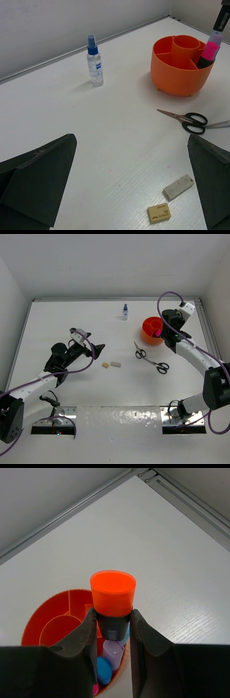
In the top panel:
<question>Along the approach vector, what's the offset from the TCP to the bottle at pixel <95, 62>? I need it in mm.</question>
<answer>I'd say 287 mm.</answer>
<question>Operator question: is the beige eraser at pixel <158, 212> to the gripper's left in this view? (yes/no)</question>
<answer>no</answer>
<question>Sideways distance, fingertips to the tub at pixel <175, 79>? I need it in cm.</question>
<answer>Around 8.8 cm to the right.</answer>
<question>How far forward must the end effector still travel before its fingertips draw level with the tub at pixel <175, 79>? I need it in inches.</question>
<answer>Approx. 9.6 in.</answer>
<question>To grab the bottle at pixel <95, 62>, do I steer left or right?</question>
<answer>Pretty sure it's left.</answer>
